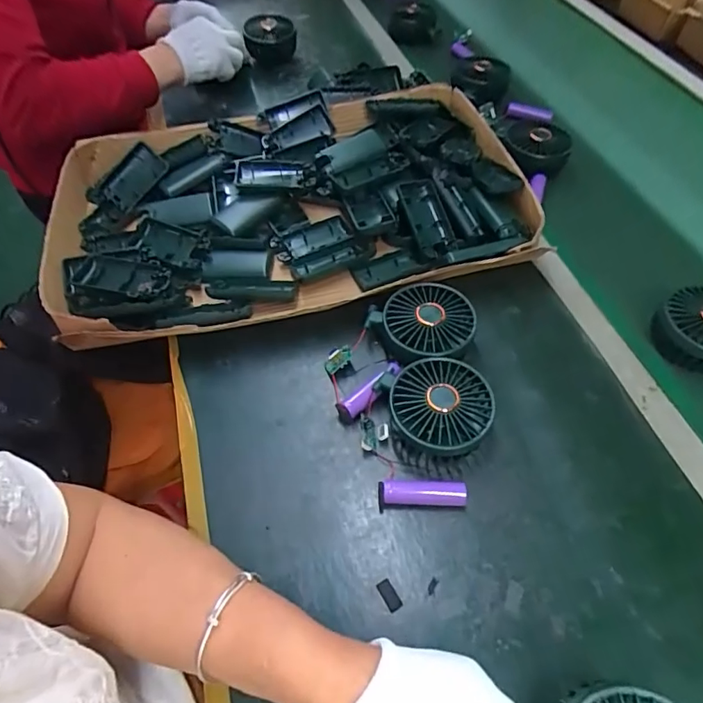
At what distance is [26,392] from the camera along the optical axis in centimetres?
62.5

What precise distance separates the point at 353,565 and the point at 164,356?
359 millimetres

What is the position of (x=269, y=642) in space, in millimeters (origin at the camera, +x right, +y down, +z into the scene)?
(-48, 171, 287)

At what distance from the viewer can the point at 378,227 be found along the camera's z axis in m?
0.55

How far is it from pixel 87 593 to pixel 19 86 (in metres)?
0.61

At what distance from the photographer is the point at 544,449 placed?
16.83 inches

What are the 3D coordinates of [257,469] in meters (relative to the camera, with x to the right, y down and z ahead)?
(-0.082, 0.102, 0.424)

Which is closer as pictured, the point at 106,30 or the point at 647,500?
the point at 647,500

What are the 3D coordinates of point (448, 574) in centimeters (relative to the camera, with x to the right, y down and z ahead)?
(7.4, 17.0, 37.3)

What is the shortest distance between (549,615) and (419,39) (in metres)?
0.94

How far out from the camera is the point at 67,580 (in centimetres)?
33.0

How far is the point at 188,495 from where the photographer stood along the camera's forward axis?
430 millimetres

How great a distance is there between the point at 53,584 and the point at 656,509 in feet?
1.48

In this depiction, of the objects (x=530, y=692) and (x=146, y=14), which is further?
(x=146, y=14)

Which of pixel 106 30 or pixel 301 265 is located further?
pixel 106 30

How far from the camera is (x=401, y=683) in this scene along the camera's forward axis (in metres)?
0.28

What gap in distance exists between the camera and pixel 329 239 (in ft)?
1.85

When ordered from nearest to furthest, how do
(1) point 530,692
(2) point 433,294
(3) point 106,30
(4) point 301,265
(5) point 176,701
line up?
(1) point 530,692 → (5) point 176,701 → (2) point 433,294 → (4) point 301,265 → (3) point 106,30

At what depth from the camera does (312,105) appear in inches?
25.23

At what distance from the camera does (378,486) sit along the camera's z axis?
1.342ft

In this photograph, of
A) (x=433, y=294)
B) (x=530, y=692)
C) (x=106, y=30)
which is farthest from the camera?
(x=106, y=30)

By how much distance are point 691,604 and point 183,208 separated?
614 millimetres

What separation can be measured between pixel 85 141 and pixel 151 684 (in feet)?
1.98
